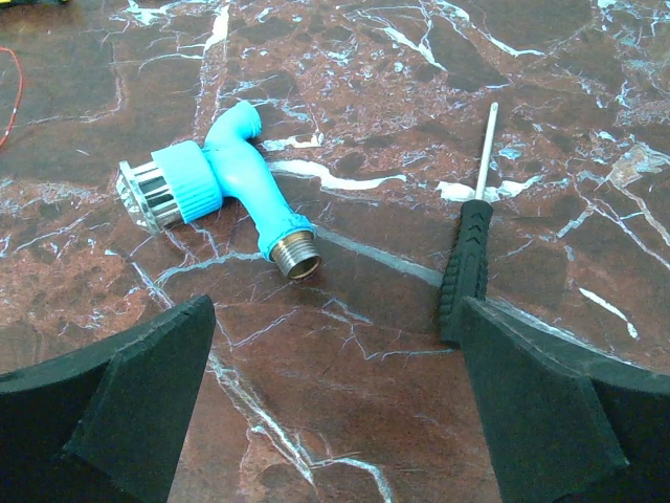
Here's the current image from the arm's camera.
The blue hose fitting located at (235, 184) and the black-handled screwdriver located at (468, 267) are 11.8 centimetres apart.
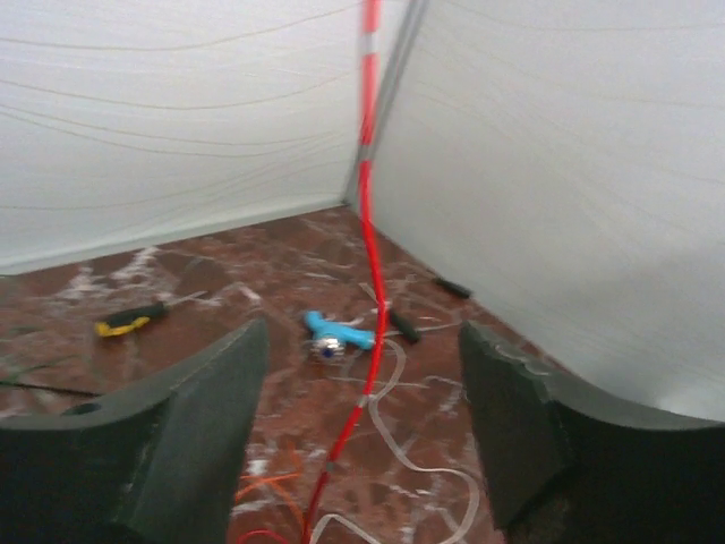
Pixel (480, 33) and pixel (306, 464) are 72.5 centimetres apart.
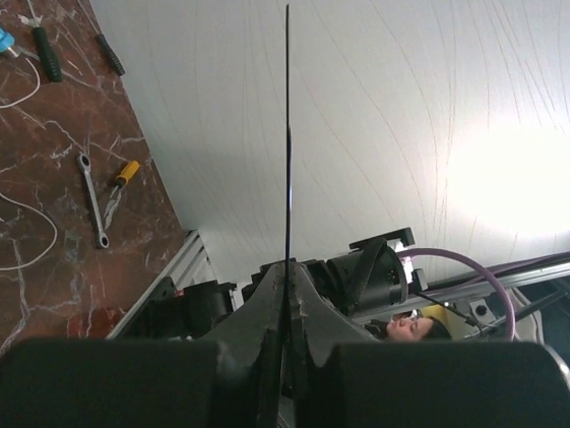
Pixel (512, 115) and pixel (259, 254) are 59.9 centimetres apart.
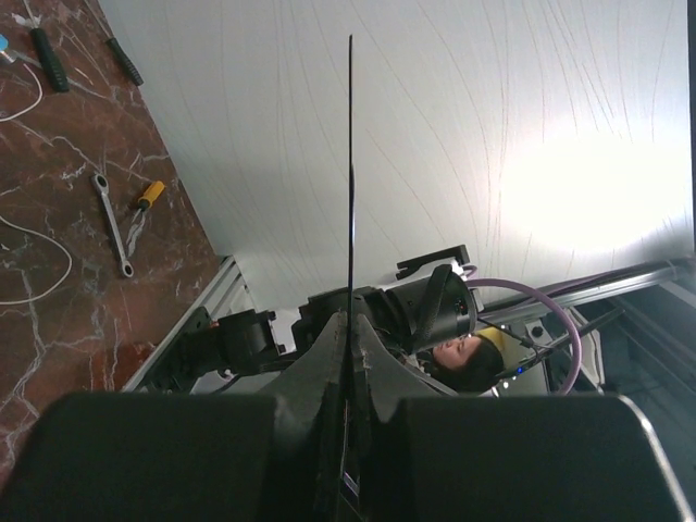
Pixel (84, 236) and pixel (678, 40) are 96.5 centimetres apart.
